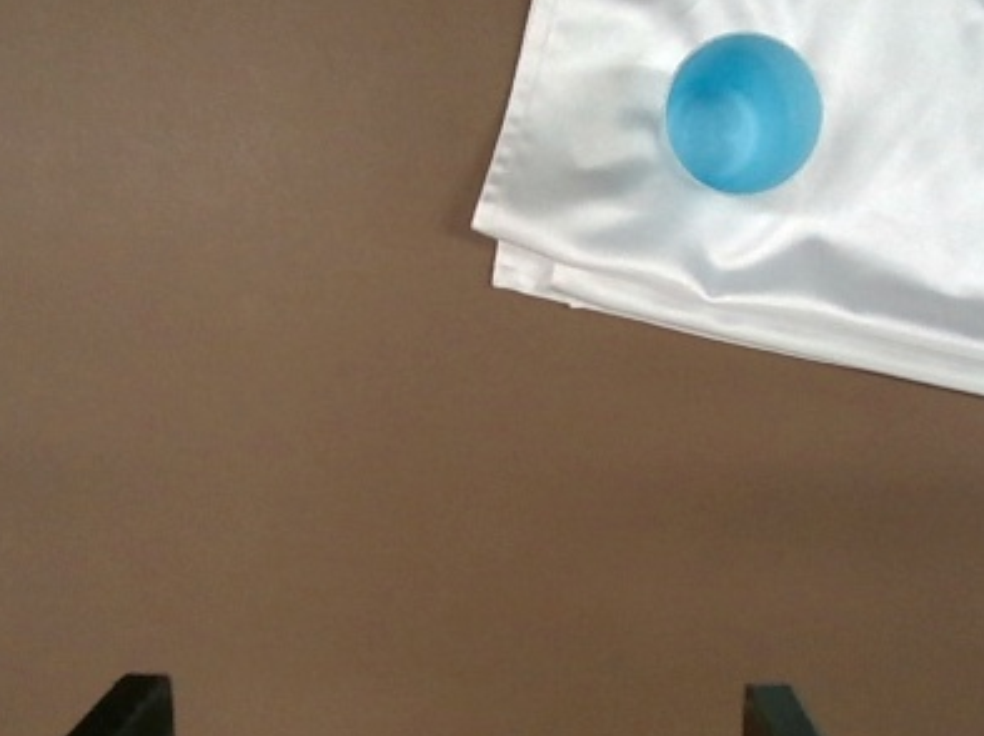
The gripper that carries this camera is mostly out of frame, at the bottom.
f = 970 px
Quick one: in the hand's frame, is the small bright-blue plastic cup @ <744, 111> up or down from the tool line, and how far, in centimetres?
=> up: 15.3
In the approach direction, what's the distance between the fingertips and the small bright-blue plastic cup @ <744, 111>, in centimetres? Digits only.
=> 30.3
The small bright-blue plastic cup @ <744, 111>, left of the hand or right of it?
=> right
